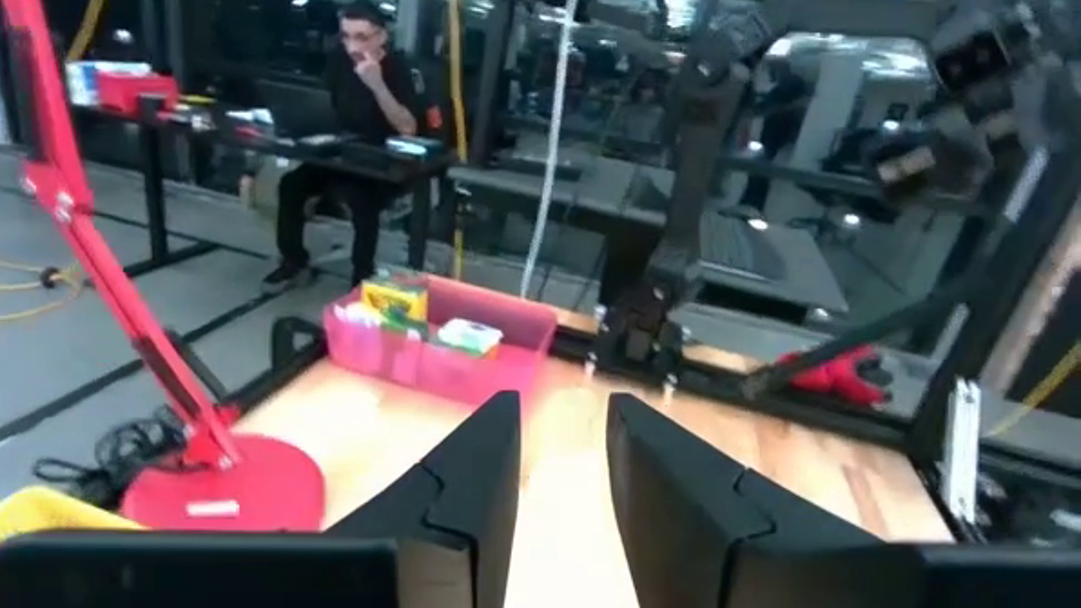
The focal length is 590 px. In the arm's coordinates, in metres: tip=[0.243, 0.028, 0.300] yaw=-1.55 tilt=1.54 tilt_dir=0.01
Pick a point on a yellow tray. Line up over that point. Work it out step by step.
Yellow tray: pixel (35, 509)
Spot straight below the gripper: below the image
Error right in the image ≈ -0.282 m
Error up in the image ≈ 0.219 m
Image right, in the arm's axes = (cos(yaw), sin(yaw)) = (cos(-1.55), sin(-1.55)) = (0.021, -1.000)
Image up, in the arm's axes = (-sin(yaw), cos(yaw)) = (1.000, 0.021)
Move = error right × image right + error up × image up = -0.282 × (0.021, -1.000) + 0.219 × (1.000, 0.021) = (0.213, 0.287) m
Goal = tip + move = (0.243, 0.028) + (0.213, 0.287) = (0.456, 0.315) m
Distance to move = √(0.213² + 0.287²) = 0.357 m
Lined up to begin with (within 0.02 m)? 0.357 ≥ 0.02, so no
